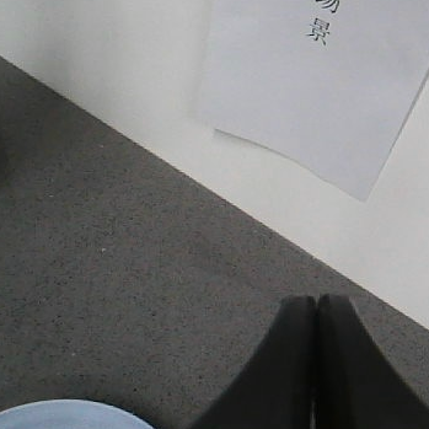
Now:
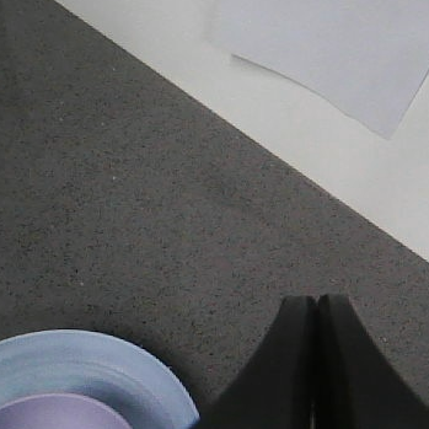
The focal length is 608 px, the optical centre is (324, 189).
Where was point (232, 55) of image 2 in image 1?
[215, 129]
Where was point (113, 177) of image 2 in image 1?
[103, 249]
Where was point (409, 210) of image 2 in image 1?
[388, 268]
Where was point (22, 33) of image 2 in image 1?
[14, 117]
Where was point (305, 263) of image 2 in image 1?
hidden
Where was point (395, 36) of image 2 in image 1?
[364, 107]
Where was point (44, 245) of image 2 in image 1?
[37, 318]
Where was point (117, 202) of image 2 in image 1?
[107, 273]
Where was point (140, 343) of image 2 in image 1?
[132, 410]
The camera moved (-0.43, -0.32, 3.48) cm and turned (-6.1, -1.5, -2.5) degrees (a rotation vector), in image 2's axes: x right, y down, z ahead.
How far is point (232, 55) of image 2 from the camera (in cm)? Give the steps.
In image 1: (215, 129)
Lens distortion: small
Without the rotation = (215, 129) rotated by (6.1, 1.5, 2.5) degrees = (234, 59)
Disparity in y = 59 - 55 = 4 px, too small to triangulate
Estimated depth ~ 66.2 cm
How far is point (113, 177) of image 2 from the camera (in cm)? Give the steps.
In image 1: (103, 249)
Lens distortion: small
Without the rotation = (103, 249) rotated by (6.1, 1.5, 2.5) degrees = (121, 175)
Disparity in x = 121 - 113 = 8 px, too small to triangulate
Estimated depth ~ 63.1 cm
